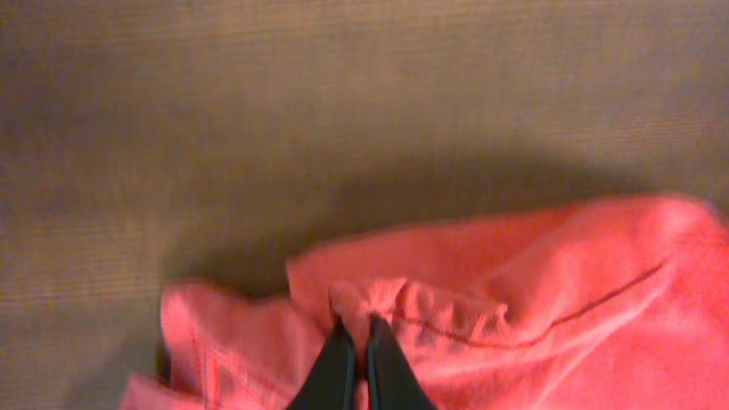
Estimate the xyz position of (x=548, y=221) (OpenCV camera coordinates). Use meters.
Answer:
(0.088, 0.008, 0.178)

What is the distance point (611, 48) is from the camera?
7.52 inches

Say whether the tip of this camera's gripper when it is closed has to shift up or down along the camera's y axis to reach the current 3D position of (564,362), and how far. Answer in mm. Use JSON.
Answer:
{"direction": "down", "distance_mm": 40}

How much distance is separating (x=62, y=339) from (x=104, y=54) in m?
0.131

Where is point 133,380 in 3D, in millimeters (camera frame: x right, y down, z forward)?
(-104, 78, 164)

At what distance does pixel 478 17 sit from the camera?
18.5cm

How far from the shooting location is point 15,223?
6.43 inches

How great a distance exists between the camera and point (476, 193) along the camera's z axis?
182 mm

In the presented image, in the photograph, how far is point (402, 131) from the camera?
18.0cm

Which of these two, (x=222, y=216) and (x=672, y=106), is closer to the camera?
(x=222, y=216)

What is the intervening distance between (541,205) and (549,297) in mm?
45

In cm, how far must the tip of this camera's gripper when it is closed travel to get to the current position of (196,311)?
9.7

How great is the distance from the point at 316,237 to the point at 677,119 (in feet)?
0.648

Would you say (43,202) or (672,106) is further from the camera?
(672,106)

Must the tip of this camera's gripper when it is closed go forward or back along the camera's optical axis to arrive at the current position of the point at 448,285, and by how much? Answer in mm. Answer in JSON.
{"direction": "forward", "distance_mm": 75}

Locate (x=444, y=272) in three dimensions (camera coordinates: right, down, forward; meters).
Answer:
(0.036, 0.031, 0.171)

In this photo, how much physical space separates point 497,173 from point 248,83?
12.8 centimetres

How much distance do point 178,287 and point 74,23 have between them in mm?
131

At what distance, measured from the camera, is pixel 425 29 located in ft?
0.600

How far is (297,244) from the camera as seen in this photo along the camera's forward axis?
0.173 m

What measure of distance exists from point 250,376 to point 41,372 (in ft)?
0.309

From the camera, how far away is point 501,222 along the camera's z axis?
0.177 meters

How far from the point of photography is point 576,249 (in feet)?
0.566

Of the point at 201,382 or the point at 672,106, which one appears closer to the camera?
the point at 201,382

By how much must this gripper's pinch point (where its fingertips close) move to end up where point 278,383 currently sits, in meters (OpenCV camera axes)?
(-0.035, 0.040, 0.057)
